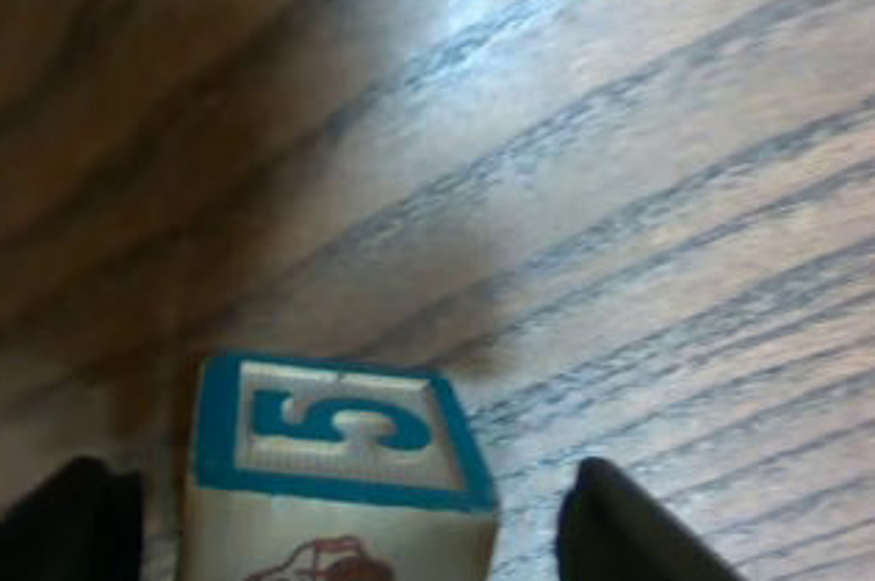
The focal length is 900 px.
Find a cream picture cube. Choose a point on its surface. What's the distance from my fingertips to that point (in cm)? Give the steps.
Where the fingertips would meet: at (309, 511), depth ≈ 9.5 cm
Cream picture cube: at (344, 510), depth ≈ 8.0 cm
Ahead = object depth − fingertip depth = 8.0 − 9.5 = -1.5 cm
Right of the fingertips ≈ 0.3 cm
Down from the fingertips ≈ -0.6 cm
Distance = √(ahead² + right² + down²) = √((-1.5)² + 0.3² + (-0.6)²) = 1.6 cm
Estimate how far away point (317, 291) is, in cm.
10.8
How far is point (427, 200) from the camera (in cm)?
10.6
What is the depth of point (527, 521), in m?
0.118
